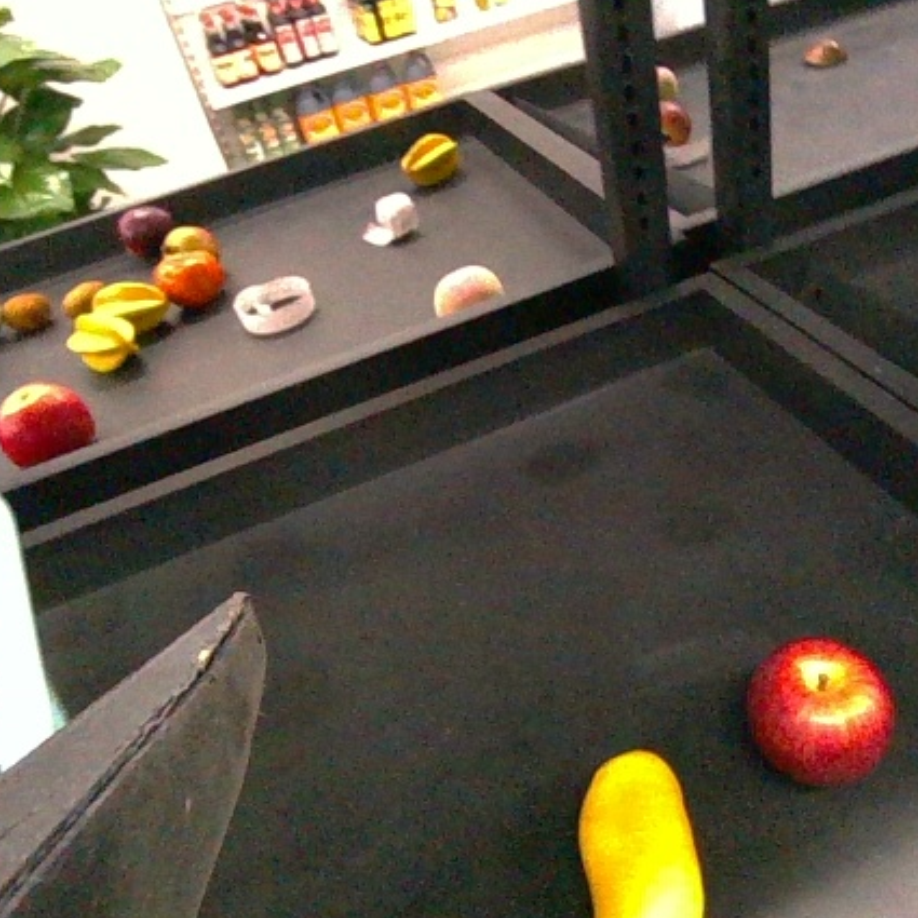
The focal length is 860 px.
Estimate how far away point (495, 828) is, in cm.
52.3
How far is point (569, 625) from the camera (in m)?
0.632
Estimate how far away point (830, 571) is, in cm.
62.4
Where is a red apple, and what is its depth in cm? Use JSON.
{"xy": [821, 711], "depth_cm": 46.8}
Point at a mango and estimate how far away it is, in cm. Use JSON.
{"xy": [638, 845], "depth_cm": 44.7}
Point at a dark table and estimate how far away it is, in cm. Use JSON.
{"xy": [476, 541], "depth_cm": 71.9}
